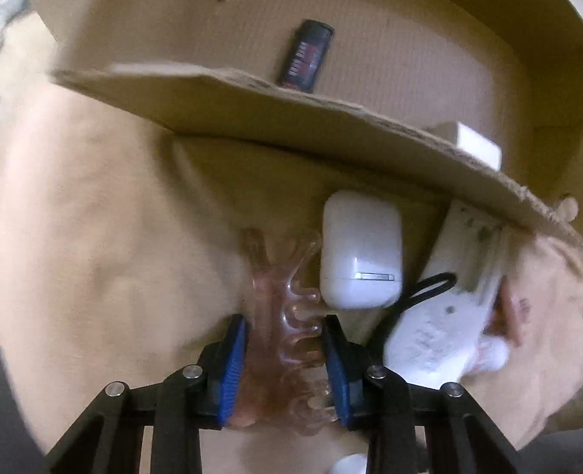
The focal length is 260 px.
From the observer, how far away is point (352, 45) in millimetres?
124

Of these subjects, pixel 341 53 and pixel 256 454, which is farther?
pixel 341 53

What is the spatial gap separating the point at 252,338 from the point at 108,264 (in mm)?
79

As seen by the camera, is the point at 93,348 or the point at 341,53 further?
the point at 341,53

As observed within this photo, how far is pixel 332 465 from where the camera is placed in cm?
10.9

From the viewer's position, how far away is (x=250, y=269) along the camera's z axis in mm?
116

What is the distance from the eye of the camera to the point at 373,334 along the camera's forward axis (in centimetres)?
12.1

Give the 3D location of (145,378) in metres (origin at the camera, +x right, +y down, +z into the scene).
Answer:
(-0.072, 0.068, 0.101)

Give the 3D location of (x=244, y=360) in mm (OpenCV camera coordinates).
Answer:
(-21, 55, 108)

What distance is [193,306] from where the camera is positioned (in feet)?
0.362

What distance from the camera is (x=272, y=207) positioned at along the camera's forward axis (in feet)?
0.399

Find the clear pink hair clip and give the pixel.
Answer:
[282,325]

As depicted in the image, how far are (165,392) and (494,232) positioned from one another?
0.180 metres

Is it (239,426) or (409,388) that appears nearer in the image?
(409,388)

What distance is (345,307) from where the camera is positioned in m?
0.111

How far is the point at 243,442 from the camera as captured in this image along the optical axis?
0.342 feet

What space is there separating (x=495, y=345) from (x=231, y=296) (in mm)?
158

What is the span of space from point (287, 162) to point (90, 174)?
0.107 metres
